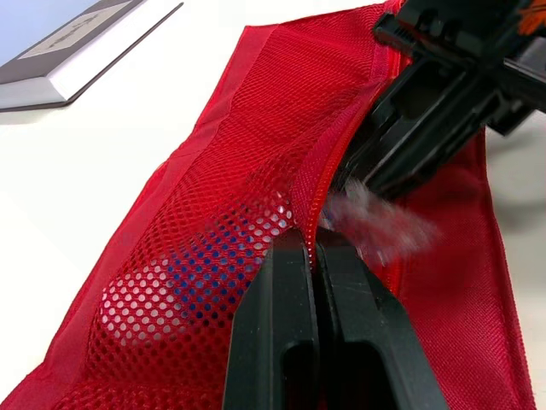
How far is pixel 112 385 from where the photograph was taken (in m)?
0.109

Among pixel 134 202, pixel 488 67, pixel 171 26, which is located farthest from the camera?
pixel 171 26

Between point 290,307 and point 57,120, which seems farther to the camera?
point 57,120

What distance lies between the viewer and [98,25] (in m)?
0.416

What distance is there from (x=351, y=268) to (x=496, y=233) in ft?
0.296

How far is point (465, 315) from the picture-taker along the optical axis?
0.357ft

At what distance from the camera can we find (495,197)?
0.442 ft

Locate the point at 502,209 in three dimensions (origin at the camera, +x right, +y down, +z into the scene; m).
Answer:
(0.090, 0.002, 0.131)

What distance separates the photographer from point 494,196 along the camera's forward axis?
0.443 feet

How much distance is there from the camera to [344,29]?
23.0 cm

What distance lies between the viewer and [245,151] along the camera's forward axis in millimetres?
176

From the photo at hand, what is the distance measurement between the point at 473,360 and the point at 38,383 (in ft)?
0.504

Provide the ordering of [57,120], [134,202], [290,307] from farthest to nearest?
[57,120] > [134,202] > [290,307]

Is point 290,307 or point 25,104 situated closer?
point 290,307

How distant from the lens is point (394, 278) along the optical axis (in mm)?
115

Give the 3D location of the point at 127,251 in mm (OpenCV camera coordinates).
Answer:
(-69, 22, 158)

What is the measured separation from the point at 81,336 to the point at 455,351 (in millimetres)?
130

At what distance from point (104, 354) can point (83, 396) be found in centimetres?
1.3

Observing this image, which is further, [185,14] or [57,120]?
[185,14]

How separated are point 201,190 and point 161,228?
2.6cm

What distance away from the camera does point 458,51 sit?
0.377 ft

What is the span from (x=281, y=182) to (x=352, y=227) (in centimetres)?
2.9

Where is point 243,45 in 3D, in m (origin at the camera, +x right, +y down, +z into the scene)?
(-0.025, -0.132, 0.278)
